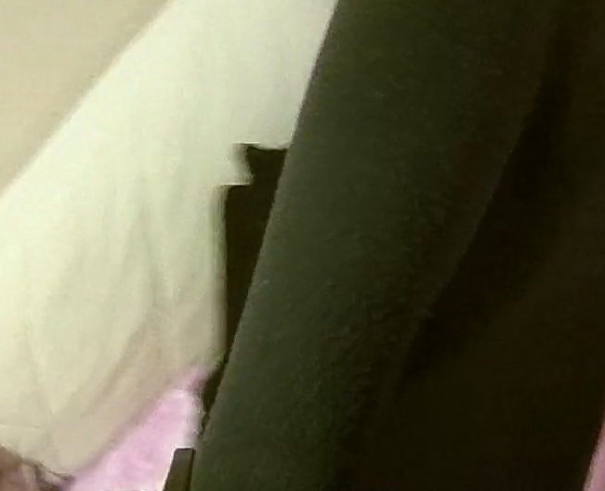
camera to the spot at x=13, y=43 distance pls
Use cm.
Roughly 71.8 cm.
in the picture how much farther away the spot at x=211, y=49 is than the spot at x=604, y=474
Use cm.
About 21.5 cm.
Give me the depth of the spot at x=348, y=287. Use cm.
Its depth is about 9.7 cm.
Could you estimate how far the spot at x=328, y=419 is from the camera? Use cm.
Close to 9.3 cm.
Checking: how far is the spot at x=31, y=62 from my camera right now? Use cm.
About 73.8 cm from the camera.
How much distance separates the camera from the spot at x=99, y=352? Use cm.
Roughly 75.3 cm.
